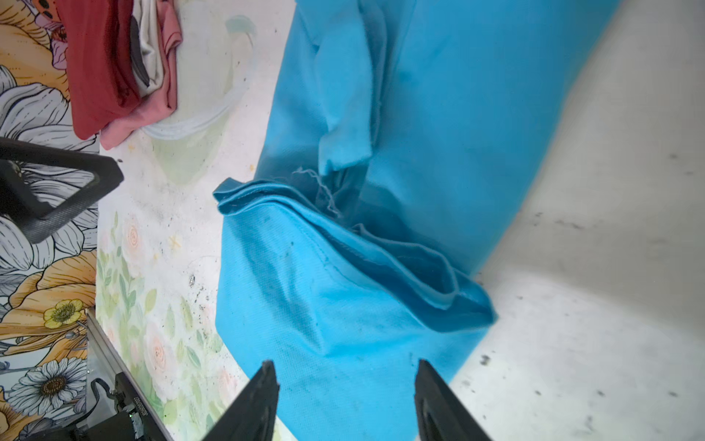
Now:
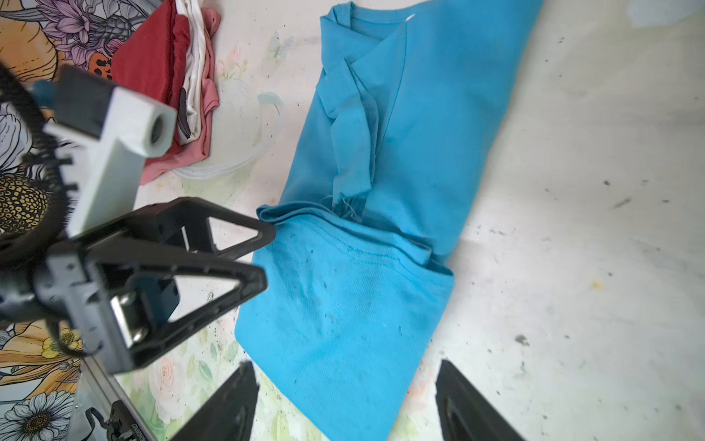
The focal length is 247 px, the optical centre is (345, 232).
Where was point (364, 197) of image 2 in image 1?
[364, 165]
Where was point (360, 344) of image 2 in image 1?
[356, 363]
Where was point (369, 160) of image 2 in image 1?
[369, 109]
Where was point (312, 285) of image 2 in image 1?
[295, 286]
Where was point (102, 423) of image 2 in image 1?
[108, 394]
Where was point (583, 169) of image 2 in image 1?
out of view
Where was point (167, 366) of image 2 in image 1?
[158, 347]
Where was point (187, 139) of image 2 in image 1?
[148, 88]
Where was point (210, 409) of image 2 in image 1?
on the gripper
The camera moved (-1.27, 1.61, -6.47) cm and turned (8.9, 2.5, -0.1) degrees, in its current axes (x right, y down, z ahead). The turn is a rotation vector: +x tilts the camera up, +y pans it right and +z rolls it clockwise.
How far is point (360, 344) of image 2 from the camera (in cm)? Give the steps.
Same point in image 1: (356, 363)
Lens distortion: small, but non-square pixels can throw off triangulation
Depth by eye ≈ 21.7 cm
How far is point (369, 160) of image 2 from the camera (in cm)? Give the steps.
Same point in image 1: (369, 109)
Lens distortion: small
With the camera's turn undone = (369, 109) rotated by (-8.9, -2.5, 0.1) degrees = (357, 154)
Shift in x = 357 - 369 = -12 px
Pixels from centre = 357 - 345 = 12 px
Depth = (focal length * move right - pixels from centre * move ahead) / shift = (247 * (-1.27) - 12 * (-6.47)) / (-12) = (-313.69 - (-77.64)) / (-12) = -236.05 / (-12) = 19.7 cm
